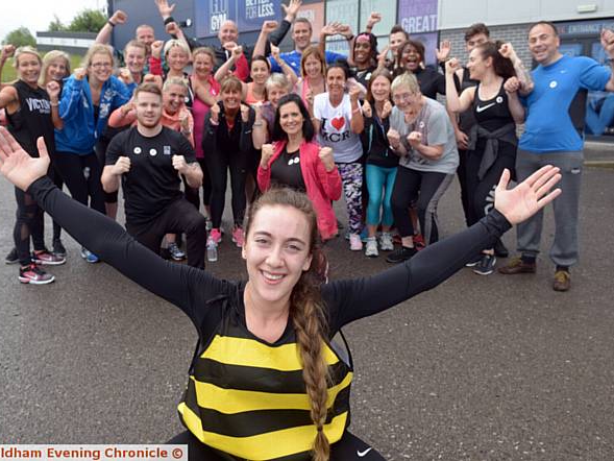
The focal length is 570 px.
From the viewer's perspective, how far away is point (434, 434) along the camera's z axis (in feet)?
9.34

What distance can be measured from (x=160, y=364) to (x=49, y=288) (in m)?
1.91

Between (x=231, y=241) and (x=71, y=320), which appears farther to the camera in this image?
(x=231, y=241)

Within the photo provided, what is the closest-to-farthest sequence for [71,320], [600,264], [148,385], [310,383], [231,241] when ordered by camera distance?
[310,383] < [148,385] < [71,320] < [600,264] < [231,241]

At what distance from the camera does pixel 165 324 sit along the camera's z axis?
4.16 m

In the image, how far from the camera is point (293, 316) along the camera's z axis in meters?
2.02

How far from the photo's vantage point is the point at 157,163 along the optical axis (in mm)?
4729

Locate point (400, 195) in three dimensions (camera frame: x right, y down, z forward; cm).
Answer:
(91, -34, 554)

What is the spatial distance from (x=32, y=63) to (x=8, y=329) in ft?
7.98

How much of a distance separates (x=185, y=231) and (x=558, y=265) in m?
3.14

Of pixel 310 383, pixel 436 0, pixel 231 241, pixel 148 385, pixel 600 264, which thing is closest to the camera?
pixel 310 383

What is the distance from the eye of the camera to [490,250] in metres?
5.20

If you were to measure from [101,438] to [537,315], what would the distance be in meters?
3.12

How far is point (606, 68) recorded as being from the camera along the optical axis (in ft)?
14.7

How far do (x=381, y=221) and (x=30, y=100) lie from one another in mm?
3586

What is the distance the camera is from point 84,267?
5.47 meters

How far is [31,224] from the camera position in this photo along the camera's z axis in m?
5.18

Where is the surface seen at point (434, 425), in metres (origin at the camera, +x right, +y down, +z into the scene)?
(0.65, 1.00, 2.92)

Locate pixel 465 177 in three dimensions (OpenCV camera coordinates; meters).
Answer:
(1.59, -0.53, 5.74)

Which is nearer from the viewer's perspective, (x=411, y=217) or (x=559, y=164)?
(x=559, y=164)

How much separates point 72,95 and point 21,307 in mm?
2004

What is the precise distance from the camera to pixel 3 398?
10.4 feet

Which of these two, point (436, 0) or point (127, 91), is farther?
point (436, 0)
